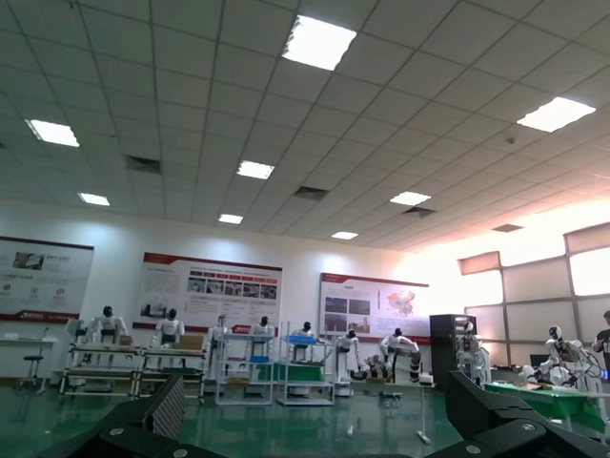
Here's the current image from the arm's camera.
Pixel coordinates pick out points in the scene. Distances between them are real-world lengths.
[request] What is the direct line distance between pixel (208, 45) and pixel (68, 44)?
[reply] 135.6 centimeters
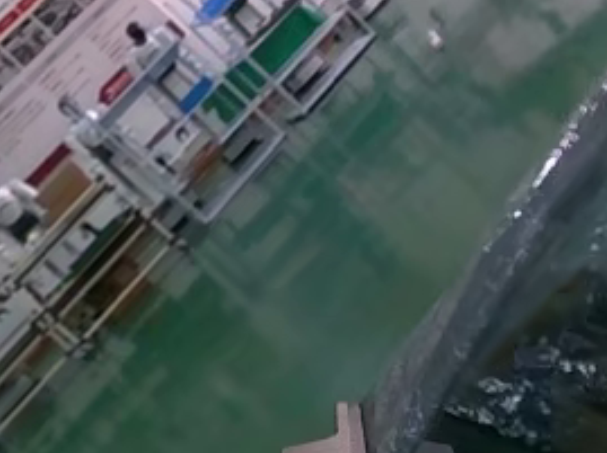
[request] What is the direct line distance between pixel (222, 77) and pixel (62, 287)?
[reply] 208.3 centimeters
